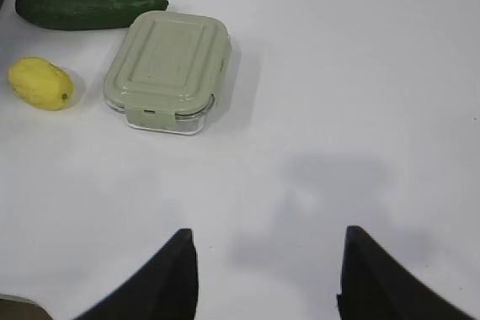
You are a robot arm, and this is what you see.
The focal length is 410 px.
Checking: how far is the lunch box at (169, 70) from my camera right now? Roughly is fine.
16 in

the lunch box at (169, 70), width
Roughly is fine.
4 in

